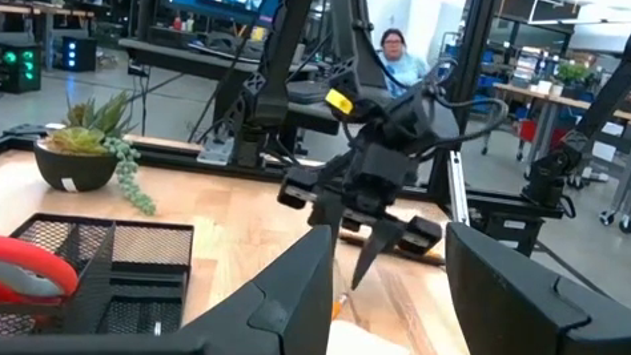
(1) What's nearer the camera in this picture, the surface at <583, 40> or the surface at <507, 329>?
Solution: The surface at <507, 329>
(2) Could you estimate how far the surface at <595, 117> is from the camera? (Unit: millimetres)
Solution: 743 millimeters
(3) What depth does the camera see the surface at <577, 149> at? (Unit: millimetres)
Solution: 769 millimeters
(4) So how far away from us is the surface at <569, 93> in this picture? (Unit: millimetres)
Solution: 3418 millimeters
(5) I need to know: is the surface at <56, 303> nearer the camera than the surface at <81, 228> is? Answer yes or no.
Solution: Yes
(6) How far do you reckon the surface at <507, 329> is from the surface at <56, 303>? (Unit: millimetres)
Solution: 238 millimeters
